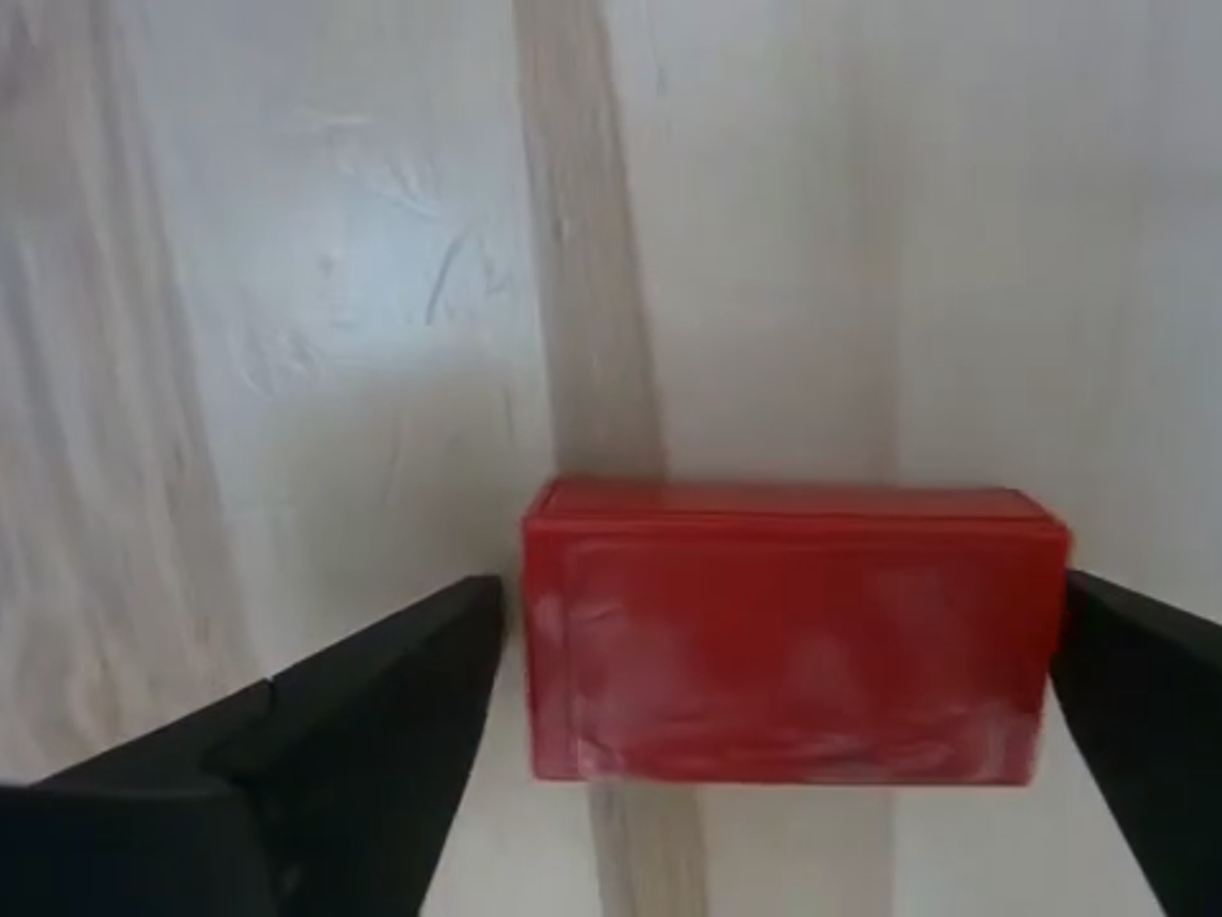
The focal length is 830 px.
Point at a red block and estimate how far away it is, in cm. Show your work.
Position in the image: (793, 635)
Opposite edges: (528, 628), (1057, 639)
Span in the image = √((1057 - 528)² + (639 - 628)²) = 529 px
Actual span ≈ 6.3 cm
Depth = focal length · actual span / span in the image = 830 · 6.3 / 529 = 9.9 cm
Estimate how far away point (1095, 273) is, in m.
0.105
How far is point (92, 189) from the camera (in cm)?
9.7
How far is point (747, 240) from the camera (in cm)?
10.2
